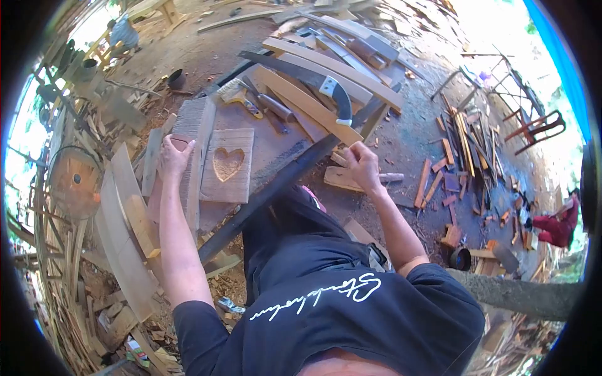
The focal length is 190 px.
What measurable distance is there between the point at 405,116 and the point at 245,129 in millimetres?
1317

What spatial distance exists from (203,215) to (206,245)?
9.1 centimetres

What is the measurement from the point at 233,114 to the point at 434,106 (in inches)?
66.15

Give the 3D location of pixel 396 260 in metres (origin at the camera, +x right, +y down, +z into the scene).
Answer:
(0.215, 0.161, 0.378)

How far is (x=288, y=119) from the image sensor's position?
556mm

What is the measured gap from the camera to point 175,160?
1.239 ft

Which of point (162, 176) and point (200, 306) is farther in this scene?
point (162, 176)

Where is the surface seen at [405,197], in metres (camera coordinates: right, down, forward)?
(0.702, 0.058, 1.167)

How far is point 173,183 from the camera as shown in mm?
355

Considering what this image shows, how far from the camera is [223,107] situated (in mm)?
577

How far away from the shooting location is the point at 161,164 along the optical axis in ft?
1.227

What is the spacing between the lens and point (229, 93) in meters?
0.568

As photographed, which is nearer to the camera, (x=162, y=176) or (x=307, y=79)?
(x=162, y=176)

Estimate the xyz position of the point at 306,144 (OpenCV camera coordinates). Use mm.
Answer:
(14, -125, 539)

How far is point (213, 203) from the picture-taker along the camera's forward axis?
1.680 feet

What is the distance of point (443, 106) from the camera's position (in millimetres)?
1318

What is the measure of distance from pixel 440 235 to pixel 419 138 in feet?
2.443

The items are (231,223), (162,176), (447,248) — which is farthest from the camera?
(447,248)

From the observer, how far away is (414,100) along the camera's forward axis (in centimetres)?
135.1

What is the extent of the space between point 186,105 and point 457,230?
5.591 ft

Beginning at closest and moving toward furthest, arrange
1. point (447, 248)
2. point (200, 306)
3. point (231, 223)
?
point (200, 306) < point (231, 223) < point (447, 248)

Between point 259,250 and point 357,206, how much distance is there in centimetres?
80.3

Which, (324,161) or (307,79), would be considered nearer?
(307,79)
